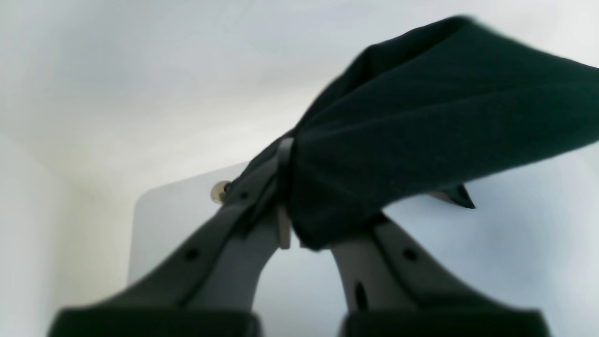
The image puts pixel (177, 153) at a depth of 57.7 cm.
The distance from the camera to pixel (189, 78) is 44.6 cm.
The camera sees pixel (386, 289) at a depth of 6.3 cm.
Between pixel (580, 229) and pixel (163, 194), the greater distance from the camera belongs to pixel (163, 194).
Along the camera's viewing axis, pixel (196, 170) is 63.5 cm out.
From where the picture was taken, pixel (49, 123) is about 43.8 cm away.
